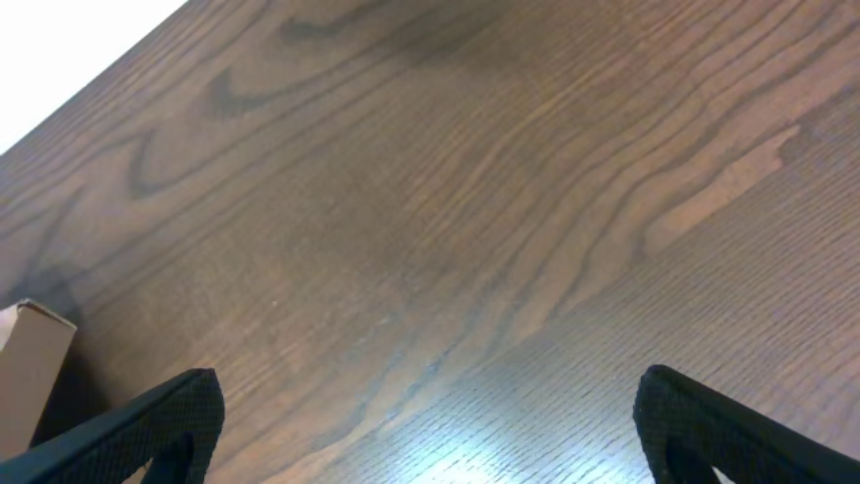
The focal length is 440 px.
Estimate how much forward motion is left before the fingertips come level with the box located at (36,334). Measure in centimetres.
17.4 centimetres

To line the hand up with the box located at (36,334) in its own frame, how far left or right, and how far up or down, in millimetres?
left: 274 millimetres and down: 114 millimetres

